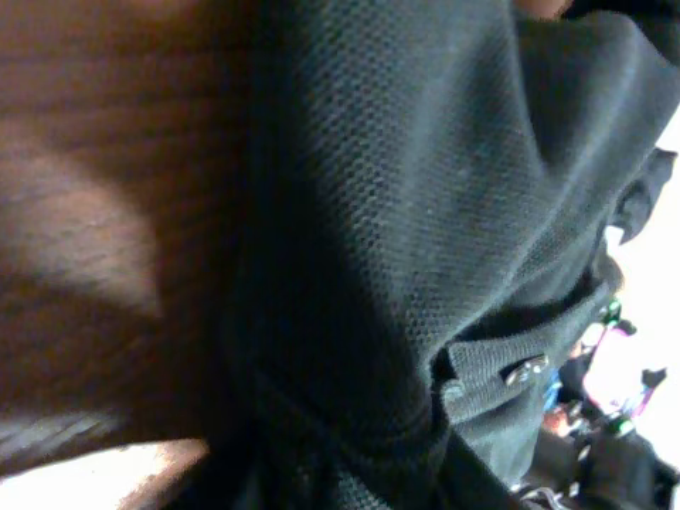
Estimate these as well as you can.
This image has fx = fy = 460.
Of the two, the spot at x=665, y=480 and the spot at x=483, y=136, the farther is the spot at x=665, y=480.
From the viewpoint, the spot at x=486, y=405 is farther than the spot at x=496, y=84 by approximately 2.8 centimeters.
The distance from the camera to the black garment at x=451, y=213 is 7.6 centimeters.
Looking through the camera, the spot at x=262, y=251 is about 7.3 centimeters away.
In this image, the depth of the spot at x=483, y=122 is roughly 7.6 centimeters.
The distance of the spot at x=483, y=136 from the spot at x=262, y=251 is about 4.1 centimeters.
Seen from the camera, the spot at x=271, y=240 lies at a depth of 7.2 centimeters.
Measured in 3D, the distance from the spot at x=665, y=480 to the spot at x=496, y=84 is 50.8 centimeters.
